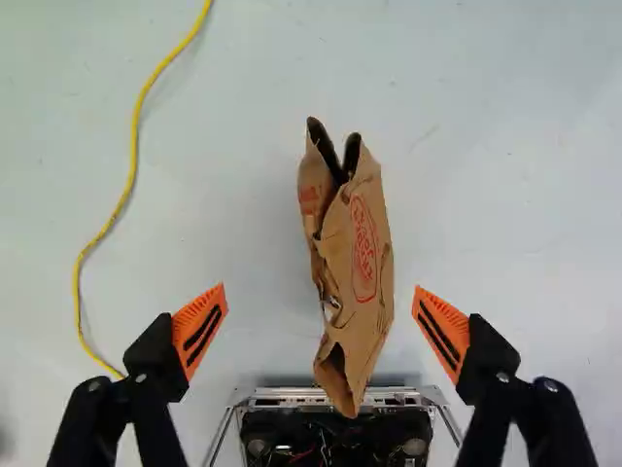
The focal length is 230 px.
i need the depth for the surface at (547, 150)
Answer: Looks like 51.3 cm.
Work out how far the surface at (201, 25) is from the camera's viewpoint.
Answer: Somewhere near 46.0 cm.
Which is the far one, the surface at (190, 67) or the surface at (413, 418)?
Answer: I'd go with the surface at (413, 418).
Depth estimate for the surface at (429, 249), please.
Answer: 57.7 cm, roughly.
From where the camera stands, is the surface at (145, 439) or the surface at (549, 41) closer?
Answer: The nearer one is the surface at (145, 439).
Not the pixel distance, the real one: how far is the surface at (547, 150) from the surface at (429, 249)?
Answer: About 34.3 cm, straight-line.
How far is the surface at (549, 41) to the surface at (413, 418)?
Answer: Close to 89.8 cm.
